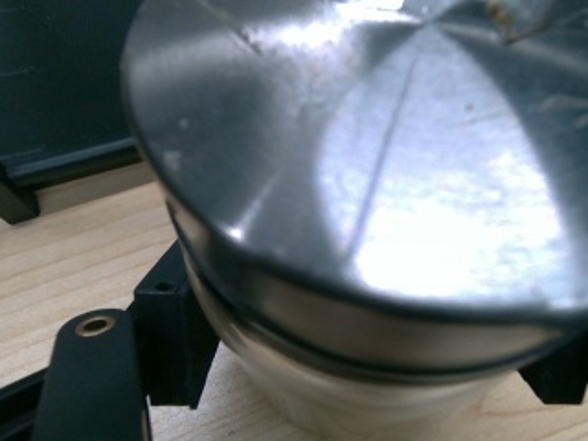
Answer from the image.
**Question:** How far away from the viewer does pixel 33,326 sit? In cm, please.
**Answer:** ~10.2 cm.

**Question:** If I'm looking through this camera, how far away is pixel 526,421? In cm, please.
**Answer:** ~9.4 cm.

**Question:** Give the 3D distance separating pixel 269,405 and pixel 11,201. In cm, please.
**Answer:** ~8.5 cm.

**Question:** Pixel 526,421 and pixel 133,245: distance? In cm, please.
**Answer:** ~11.2 cm.

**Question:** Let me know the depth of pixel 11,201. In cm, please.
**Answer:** ~10.8 cm.

